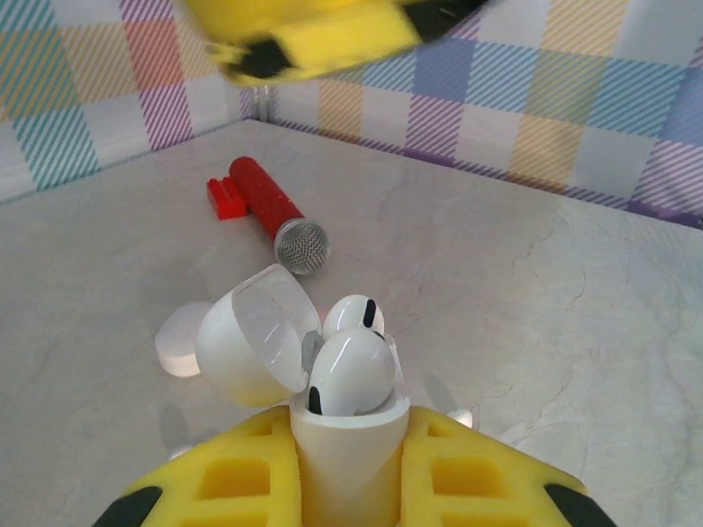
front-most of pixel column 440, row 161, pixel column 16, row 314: Pixel column 16, row 314
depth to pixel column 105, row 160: 62 cm
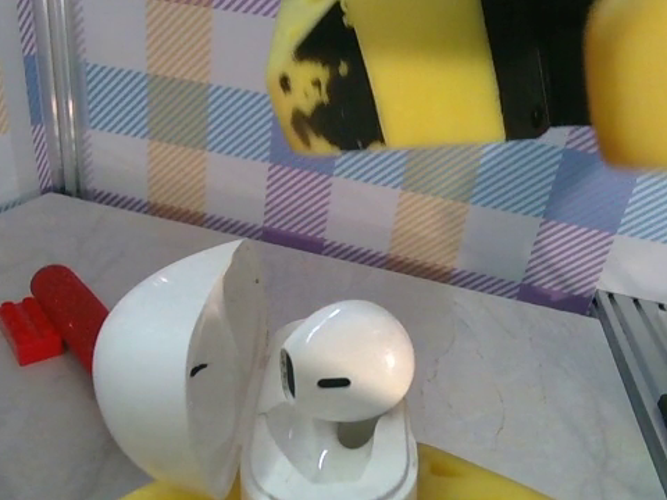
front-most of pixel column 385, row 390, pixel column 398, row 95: Pixel column 385, row 390
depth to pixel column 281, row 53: 9 cm
